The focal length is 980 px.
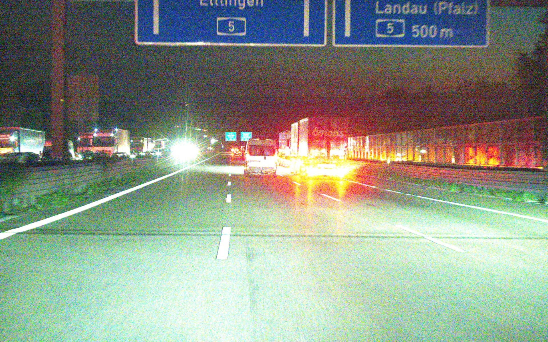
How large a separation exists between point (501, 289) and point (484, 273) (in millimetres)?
1486

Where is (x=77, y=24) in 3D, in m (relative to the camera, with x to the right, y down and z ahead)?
(-7.14, -5.22, 35.81)

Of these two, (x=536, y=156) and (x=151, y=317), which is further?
(x=536, y=156)

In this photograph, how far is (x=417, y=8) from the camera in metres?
35.9

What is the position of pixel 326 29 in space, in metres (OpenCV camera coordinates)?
(2.00, -5.04, 35.89)

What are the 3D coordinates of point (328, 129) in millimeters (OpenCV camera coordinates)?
(3557, -2366, 61378)

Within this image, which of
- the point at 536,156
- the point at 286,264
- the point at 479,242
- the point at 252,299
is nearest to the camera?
the point at 252,299

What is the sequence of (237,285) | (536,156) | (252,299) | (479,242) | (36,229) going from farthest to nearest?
1. (536,156)
2. (36,229)
3. (479,242)
4. (237,285)
5. (252,299)

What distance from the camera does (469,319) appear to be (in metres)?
8.83

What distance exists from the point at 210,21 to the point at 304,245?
21.3 meters

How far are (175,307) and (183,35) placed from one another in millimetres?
27184

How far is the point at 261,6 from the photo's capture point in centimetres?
3579

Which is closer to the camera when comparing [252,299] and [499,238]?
[252,299]

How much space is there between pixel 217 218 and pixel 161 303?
1251 centimetres

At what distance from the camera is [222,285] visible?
10966 mm

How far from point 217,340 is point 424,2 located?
29707 mm

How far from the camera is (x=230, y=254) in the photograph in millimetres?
14114

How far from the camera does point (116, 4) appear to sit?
3550 centimetres

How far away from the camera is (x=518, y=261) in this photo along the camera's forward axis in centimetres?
1359

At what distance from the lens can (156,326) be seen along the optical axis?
8.36 m

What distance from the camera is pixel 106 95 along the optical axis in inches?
1670

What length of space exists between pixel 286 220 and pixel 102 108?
22.4 metres

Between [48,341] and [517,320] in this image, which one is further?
[517,320]
